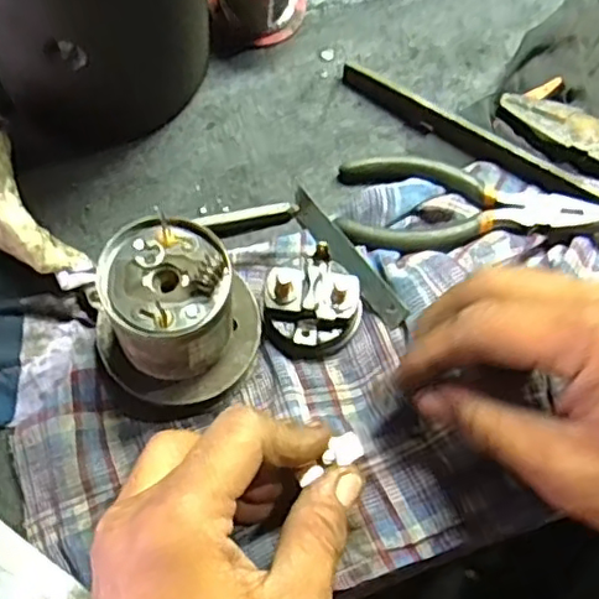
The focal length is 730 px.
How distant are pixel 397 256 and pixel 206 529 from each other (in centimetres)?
17.5

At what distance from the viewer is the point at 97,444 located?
0.31 m

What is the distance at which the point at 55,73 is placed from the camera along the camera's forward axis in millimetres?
324

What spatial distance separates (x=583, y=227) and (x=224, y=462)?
0.21 m

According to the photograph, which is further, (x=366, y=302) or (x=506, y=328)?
(x=366, y=302)

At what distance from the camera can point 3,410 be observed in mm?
322

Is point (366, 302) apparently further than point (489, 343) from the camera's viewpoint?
Yes

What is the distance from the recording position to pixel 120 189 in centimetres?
37.2

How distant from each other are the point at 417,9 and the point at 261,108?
11.4 cm

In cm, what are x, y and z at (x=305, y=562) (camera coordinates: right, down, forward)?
(0.2, 9.3, 25.4)

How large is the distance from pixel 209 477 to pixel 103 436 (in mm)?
94

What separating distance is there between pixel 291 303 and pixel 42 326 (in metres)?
0.12

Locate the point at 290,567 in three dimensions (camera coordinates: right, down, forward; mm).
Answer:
(-4, 94, 253)

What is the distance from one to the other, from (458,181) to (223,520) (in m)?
0.21

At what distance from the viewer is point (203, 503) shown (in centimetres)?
23.7

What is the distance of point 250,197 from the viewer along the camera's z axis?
0.38 m

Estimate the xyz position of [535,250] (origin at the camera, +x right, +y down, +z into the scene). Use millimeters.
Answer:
(115, -24, 362)

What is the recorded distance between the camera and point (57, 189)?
0.37 meters

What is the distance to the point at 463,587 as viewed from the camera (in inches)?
28.42

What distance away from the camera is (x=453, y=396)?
11.12 inches
